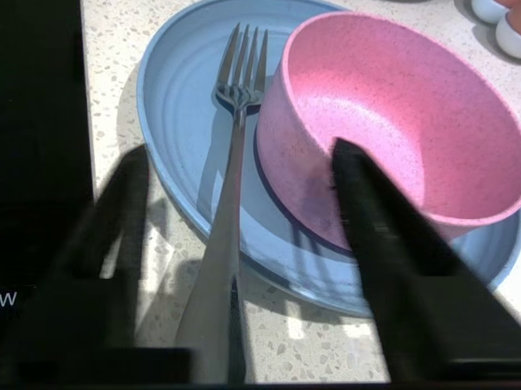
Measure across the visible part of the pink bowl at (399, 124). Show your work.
True size ≈ 12.5 cm
Edges: (257, 139), (514, 113)
Apparent size = √((514 − 257)² + (139 − 113)²) = 258 px
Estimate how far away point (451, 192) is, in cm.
21.1
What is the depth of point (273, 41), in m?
0.257
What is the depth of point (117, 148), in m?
0.196
